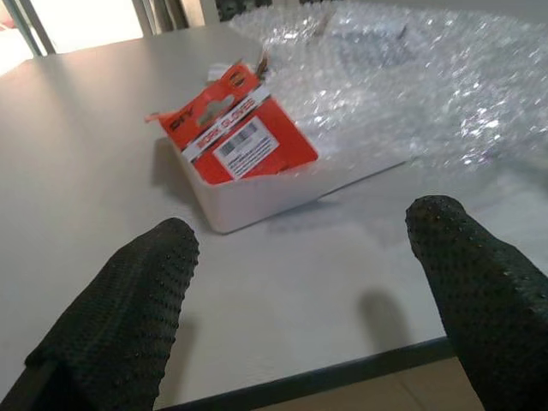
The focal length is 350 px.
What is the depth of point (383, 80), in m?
0.190
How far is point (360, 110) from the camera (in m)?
0.184
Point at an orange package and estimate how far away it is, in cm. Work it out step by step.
Position in the image: (233, 132)
Edges: (194, 167), (279, 108)
Apparent size = √((279 − 194)² + (167 − 108)²) = 103 px
True size ≈ 5.2 cm
Depth = focal length × true size / apparent size = 350 × 5.2 / 103 = 17.7 cm
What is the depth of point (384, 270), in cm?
14.3
